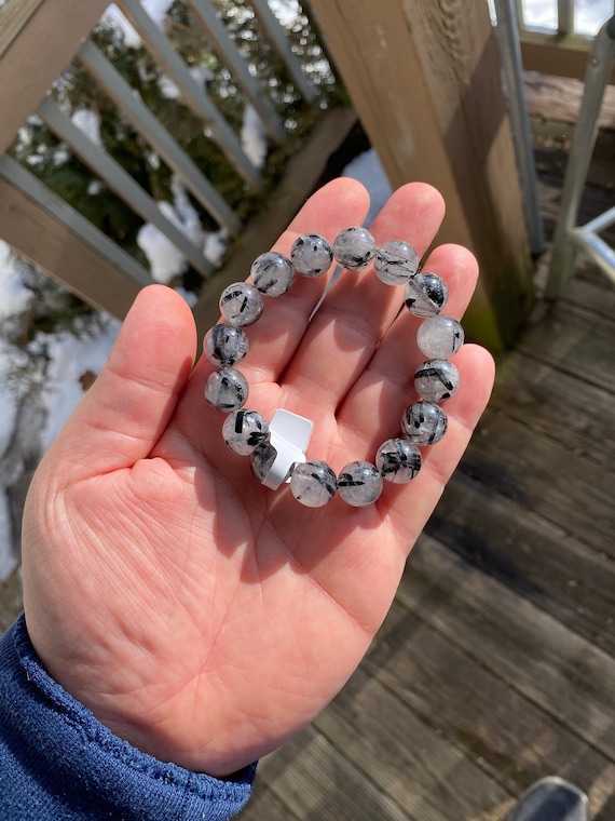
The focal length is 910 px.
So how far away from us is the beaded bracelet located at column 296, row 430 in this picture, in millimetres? That's 260 millimetres.
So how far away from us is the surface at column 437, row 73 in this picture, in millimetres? That's 289 millimetres.
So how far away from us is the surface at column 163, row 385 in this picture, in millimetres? That's 246 millimetres.
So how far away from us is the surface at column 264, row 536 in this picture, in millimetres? That's 258 millimetres.
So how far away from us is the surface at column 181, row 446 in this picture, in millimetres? That's 255 millimetres.
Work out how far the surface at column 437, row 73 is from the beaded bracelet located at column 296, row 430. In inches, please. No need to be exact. I'd say 5 inches.
